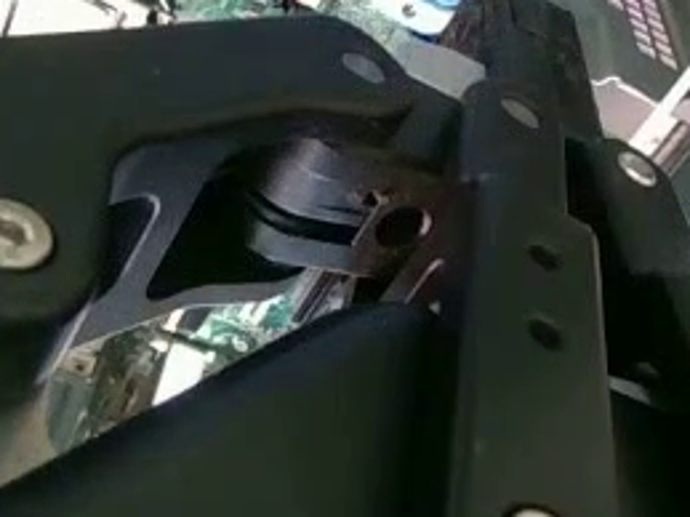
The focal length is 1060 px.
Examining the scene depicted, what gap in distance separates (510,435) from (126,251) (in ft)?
0.14

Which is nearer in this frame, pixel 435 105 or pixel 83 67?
pixel 83 67

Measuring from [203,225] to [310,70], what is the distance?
0.02 meters

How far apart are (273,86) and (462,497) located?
4.9 centimetres

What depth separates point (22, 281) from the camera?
0.07 metres

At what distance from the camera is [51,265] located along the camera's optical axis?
2.88 inches

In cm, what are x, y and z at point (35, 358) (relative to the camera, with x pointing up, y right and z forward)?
(-0.6, -2.0, 7.3)

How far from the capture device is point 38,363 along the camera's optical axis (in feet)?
0.24

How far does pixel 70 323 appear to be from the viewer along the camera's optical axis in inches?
2.88

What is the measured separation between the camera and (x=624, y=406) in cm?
9.3

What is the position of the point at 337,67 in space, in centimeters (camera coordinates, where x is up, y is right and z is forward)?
(2.0, -0.1, 10.9)

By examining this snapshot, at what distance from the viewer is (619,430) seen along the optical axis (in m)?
0.09

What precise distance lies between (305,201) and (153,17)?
293mm

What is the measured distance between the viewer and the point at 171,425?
7.2cm

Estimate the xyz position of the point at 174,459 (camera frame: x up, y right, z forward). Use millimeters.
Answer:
(-12, -10, 69)

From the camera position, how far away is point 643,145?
221 millimetres

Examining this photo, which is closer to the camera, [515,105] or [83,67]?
[83,67]

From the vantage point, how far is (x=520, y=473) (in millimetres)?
71

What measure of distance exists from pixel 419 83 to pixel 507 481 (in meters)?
0.06
